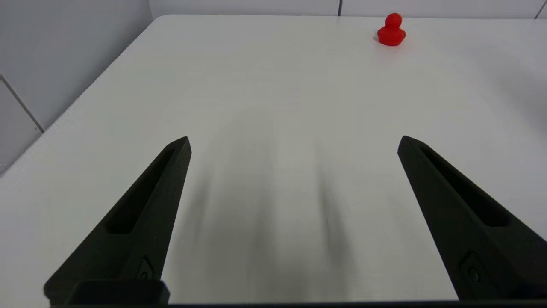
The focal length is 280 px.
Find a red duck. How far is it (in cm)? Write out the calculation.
Pixel: (390, 31)
Edges: (384, 25), (404, 38)
Apparent size = √((404 - 384)² + (38 - 25)²) = 24 px
Actual size ≈ 3.9 cm
Depth = focal length · actual size / apparent size = 280 · 3.9 / 24 = 45.5 cm
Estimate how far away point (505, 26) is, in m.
0.54
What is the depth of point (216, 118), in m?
0.32
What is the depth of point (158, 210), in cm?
8.4
